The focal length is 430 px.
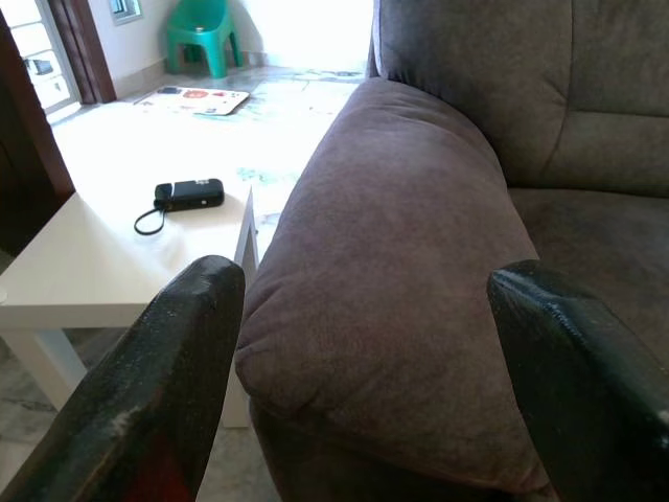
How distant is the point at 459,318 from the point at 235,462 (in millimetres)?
657

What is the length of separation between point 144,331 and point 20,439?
39.05 inches

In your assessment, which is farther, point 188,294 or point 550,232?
point 550,232

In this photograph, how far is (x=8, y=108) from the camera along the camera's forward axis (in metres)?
0.716

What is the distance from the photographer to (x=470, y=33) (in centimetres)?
64.8

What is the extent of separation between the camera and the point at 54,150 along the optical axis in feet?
2.605

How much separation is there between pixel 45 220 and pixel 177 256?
1.375 feet

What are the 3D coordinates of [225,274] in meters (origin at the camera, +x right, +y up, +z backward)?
(-0.025, -0.005, -0.093)

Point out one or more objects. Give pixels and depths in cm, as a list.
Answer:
- sofa armrest (388, 261): 31.1 cm

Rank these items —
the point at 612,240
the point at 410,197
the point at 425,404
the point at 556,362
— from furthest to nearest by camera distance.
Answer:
the point at 612,240
the point at 410,197
the point at 425,404
the point at 556,362

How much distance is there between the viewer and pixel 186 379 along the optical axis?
0.064 m

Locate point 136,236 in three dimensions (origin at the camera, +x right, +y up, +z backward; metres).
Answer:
(-0.344, 0.023, -0.715)

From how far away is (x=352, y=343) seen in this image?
270mm

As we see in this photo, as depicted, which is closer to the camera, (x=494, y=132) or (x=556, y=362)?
(x=556, y=362)

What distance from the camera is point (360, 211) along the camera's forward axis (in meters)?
0.356

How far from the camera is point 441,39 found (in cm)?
65.9

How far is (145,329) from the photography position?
0.067 metres

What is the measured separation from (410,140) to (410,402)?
0.330 meters
